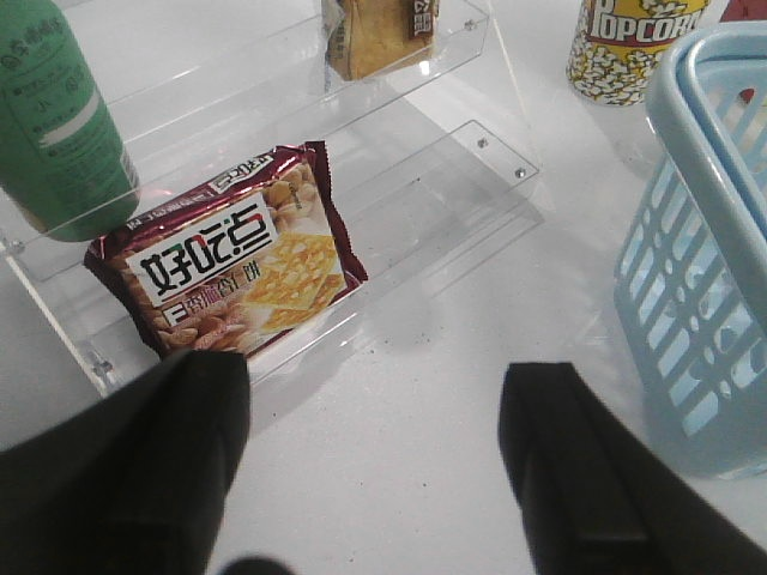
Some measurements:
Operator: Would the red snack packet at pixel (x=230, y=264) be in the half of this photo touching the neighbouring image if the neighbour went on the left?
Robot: Yes
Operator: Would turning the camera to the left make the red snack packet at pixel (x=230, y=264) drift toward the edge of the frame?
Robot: No
